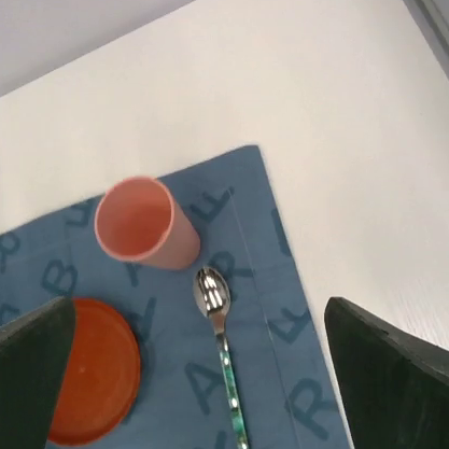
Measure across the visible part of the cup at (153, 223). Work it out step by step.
Physical size ~ 8.4 cm
Opposite edges: (109, 254), (178, 207)
Size in the image = sqrt((178 - 109)**2 + (254 - 207)**2) = 83 px
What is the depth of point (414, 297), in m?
0.446
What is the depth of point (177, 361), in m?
0.500
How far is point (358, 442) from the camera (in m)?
0.120
